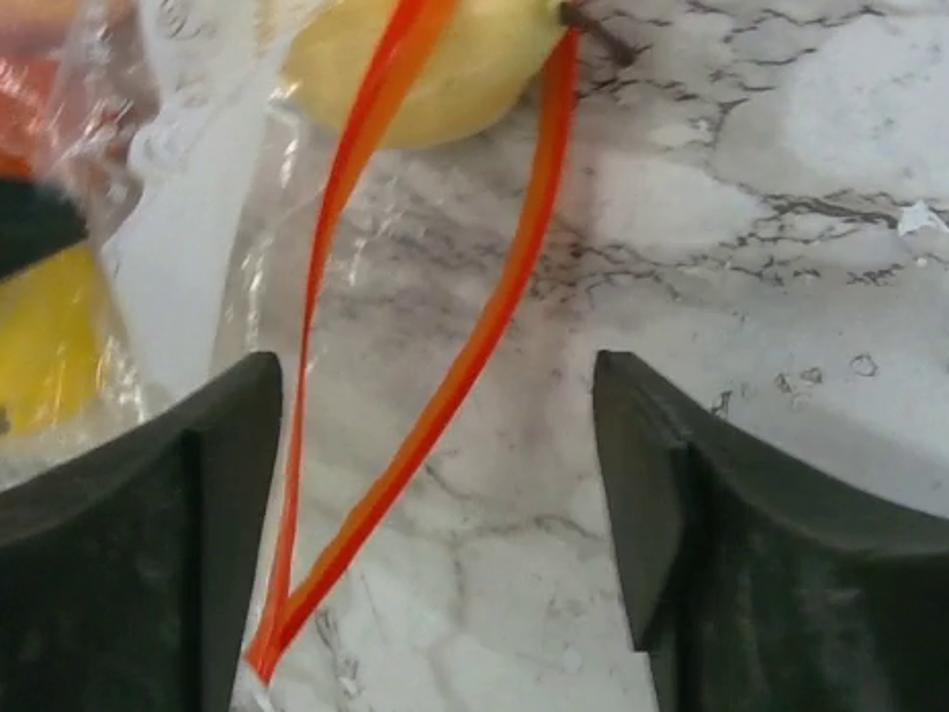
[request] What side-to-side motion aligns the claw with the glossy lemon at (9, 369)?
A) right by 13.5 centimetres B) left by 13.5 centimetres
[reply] B)
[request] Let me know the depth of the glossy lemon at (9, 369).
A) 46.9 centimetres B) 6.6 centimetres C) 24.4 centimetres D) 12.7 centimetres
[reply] C)
